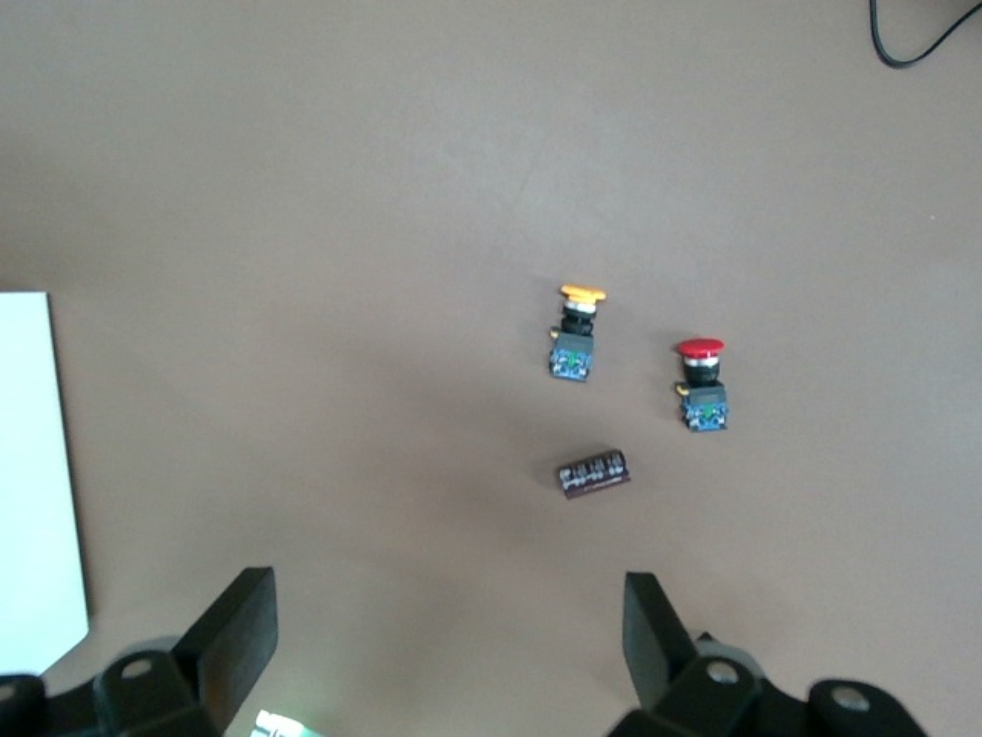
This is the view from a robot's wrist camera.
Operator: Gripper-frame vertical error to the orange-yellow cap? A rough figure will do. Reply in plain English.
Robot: Go 0.05m up.
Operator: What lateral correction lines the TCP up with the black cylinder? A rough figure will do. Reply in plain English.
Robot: I'd say 0.10m to the right.
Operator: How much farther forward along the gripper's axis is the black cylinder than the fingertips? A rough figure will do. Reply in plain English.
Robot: Roughly 0.36m ahead of the tips.
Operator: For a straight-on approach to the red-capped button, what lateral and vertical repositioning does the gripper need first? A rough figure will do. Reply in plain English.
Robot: Correction is 0.20m to the right and 0.01m up.
